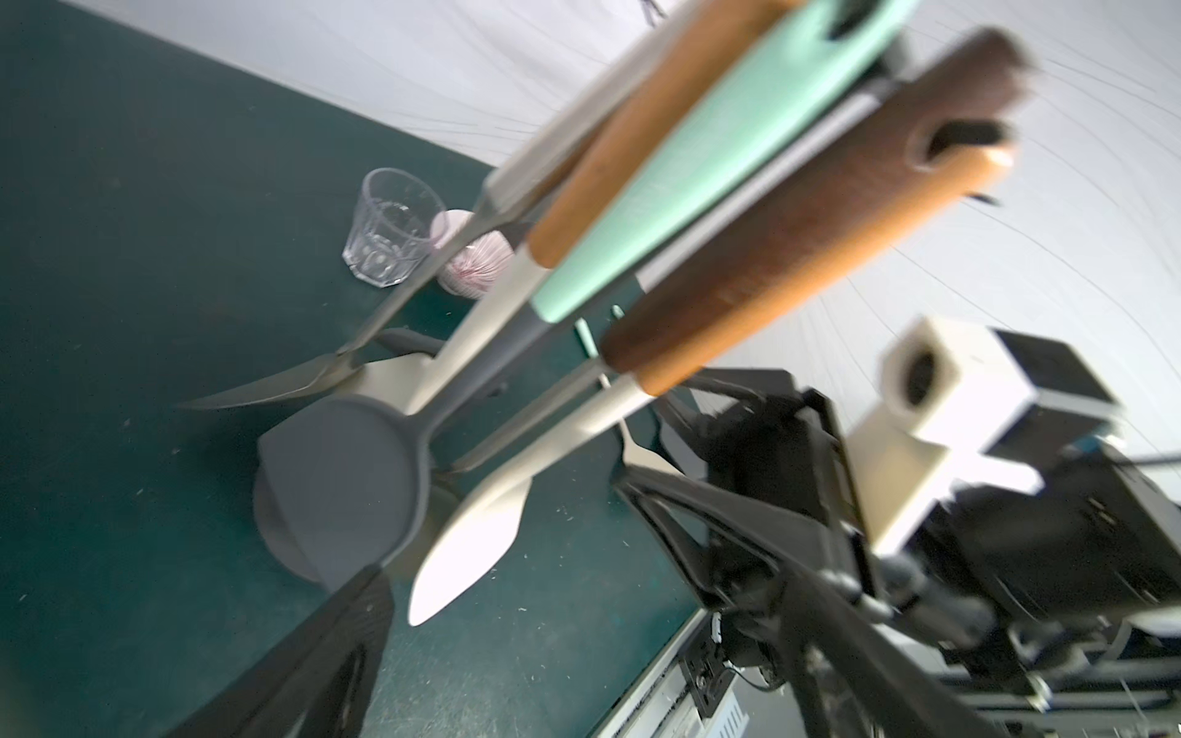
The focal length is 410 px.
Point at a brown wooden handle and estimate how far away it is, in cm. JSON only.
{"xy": [908, 160], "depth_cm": 8.6}
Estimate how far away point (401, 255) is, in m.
0.417
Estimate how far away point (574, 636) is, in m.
0.417
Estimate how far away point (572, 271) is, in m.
0.127
